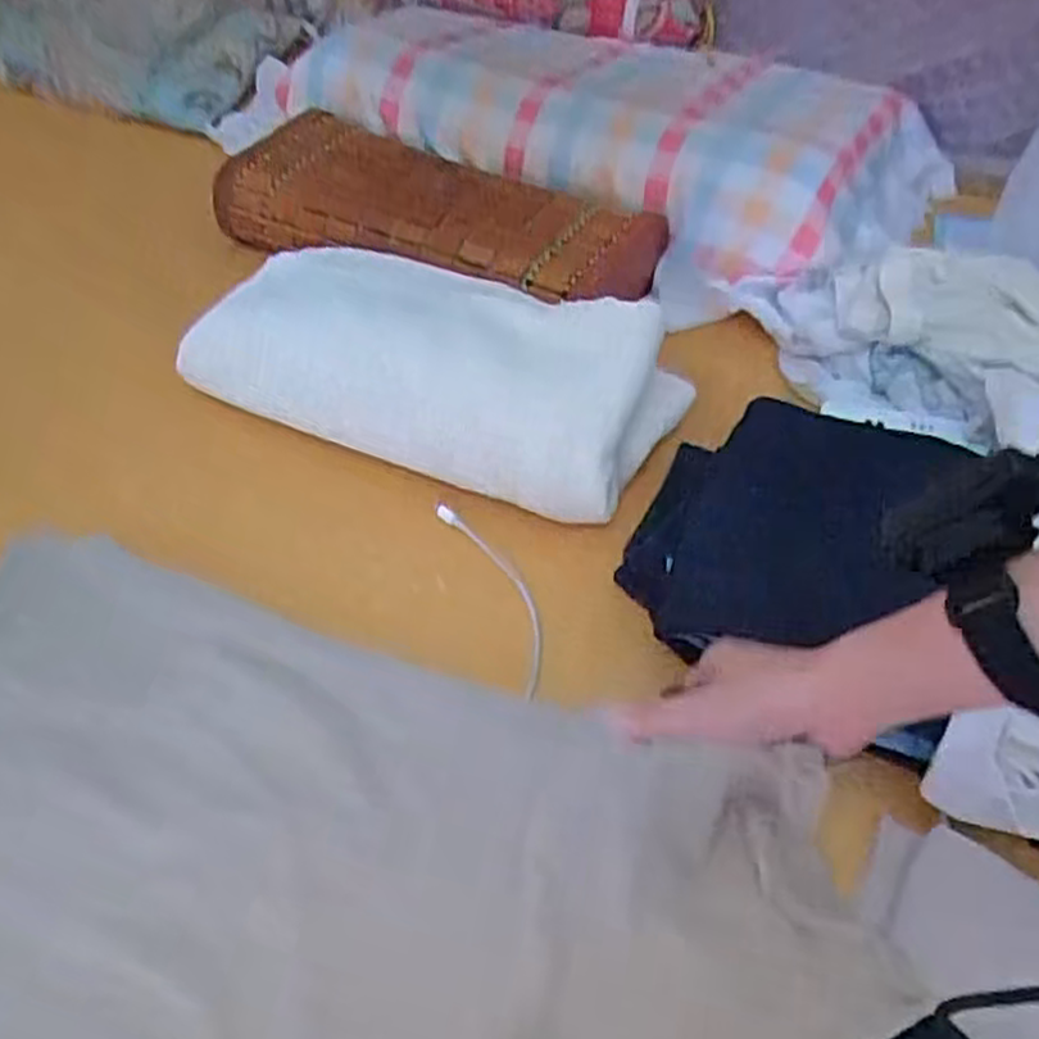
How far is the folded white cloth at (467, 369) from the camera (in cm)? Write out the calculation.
Opposite edges: (185, 333), (681, 421)
Physical span: about 37.3 cm
Span in the image = sqrt((681 - 185)^2 + (421 - 333)^2) = 504 px
Focal length: about 960 px
Distance from the camera = focal length * physical span / span in the image = 960 * 37.3 / 504 = 71.0 cm
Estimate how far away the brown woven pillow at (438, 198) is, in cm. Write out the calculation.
Opposite edges: (219, 169), (668, 247)
Physical span: about 39.9 cm
Span in the image = sqrt((668 - 219)^2 + (247 - 169)^2) = 456 px
Distance from the camera = focal length * physical span / span in the image = 960 * 39.9 / 456 = 84.0 cm
